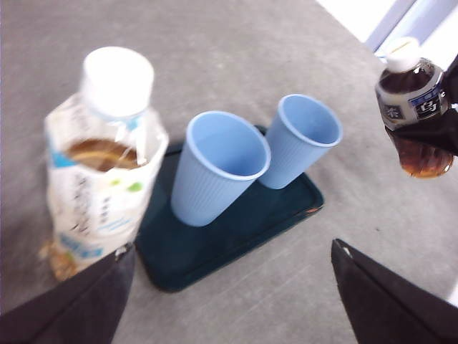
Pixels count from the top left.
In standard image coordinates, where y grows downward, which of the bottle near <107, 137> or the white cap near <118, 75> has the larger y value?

The bottle.

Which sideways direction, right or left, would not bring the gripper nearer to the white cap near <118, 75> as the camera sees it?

Right.

